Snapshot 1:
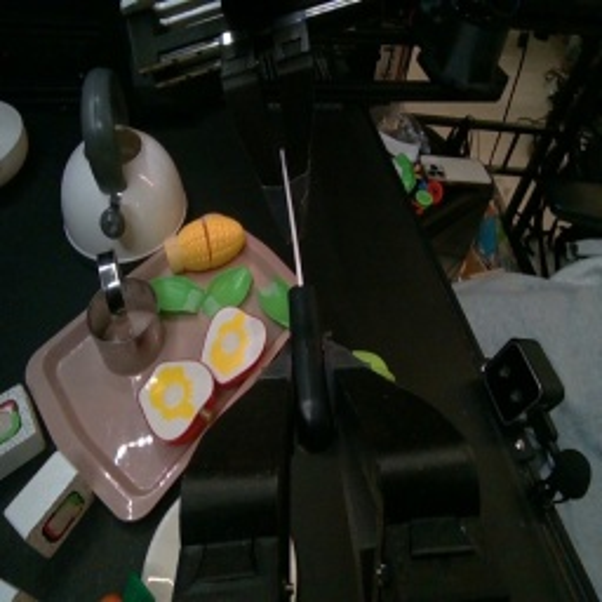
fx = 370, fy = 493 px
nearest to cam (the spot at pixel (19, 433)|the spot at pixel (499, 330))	the spot at pixel (19, 433)
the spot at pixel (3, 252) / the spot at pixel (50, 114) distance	18.7 centimetres
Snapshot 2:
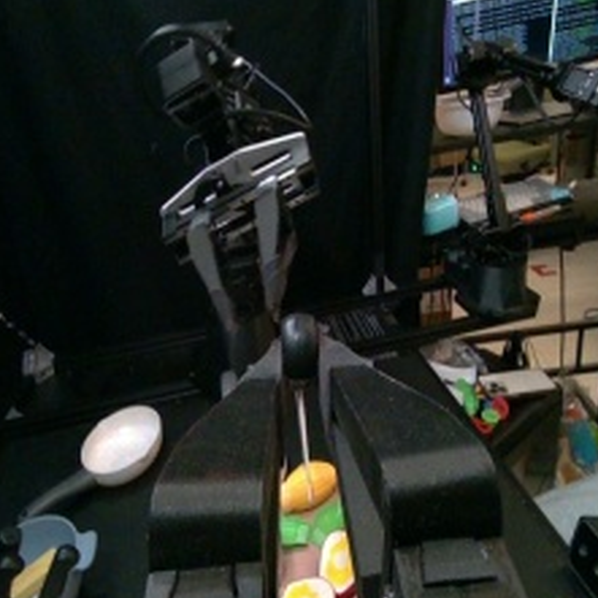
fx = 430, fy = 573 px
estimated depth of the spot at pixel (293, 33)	75.7 centimetres
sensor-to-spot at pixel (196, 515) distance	7.0 centimetres
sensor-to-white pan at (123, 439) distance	60.4 centimetres
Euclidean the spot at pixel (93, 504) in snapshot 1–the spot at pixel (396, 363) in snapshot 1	25.1 centimetres
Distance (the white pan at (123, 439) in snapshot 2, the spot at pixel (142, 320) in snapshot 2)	28.8 centimetres
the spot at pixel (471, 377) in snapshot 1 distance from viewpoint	33.4 centimetres
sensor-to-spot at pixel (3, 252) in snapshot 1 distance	34.7 centimetres
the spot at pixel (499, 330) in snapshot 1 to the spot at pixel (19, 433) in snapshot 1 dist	57.0 centimetres
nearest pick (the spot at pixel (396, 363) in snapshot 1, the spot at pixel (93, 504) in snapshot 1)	the spot at pixel (93, 504) in snapshot 1
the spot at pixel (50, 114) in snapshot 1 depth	46.2 centimetres
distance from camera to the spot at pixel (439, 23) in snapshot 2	76.7 centimetres
